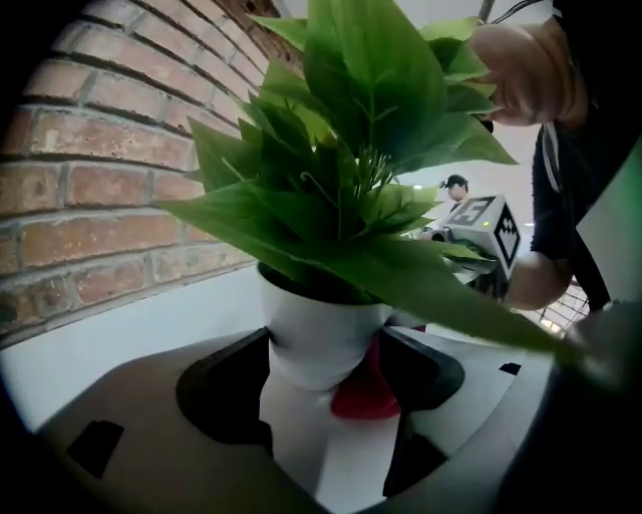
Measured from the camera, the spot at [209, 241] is 11 in away.
